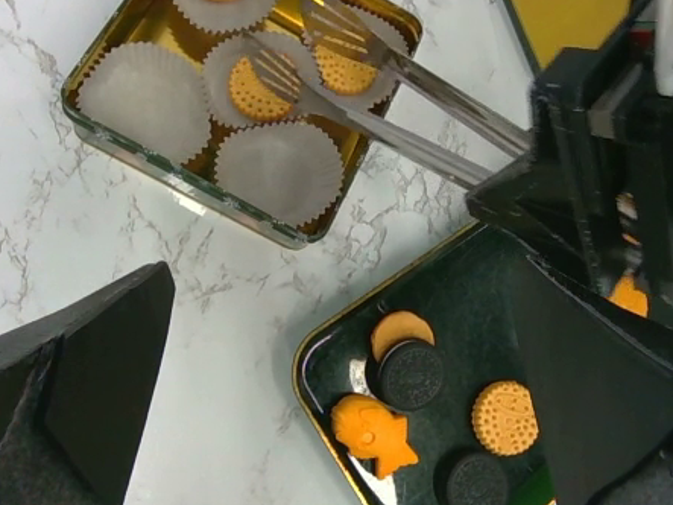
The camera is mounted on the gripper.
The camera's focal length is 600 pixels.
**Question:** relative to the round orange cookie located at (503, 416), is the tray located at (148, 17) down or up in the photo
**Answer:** Up.

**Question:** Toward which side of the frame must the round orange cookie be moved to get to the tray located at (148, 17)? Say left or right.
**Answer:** Left.

